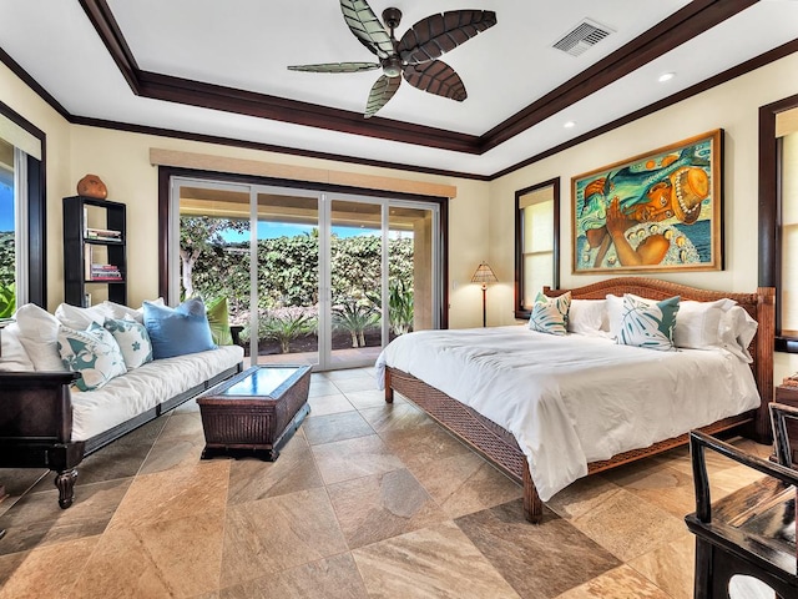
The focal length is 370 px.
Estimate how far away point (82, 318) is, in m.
2.518
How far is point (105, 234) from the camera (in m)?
3.451
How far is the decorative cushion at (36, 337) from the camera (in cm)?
209.6
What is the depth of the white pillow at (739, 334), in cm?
254.3
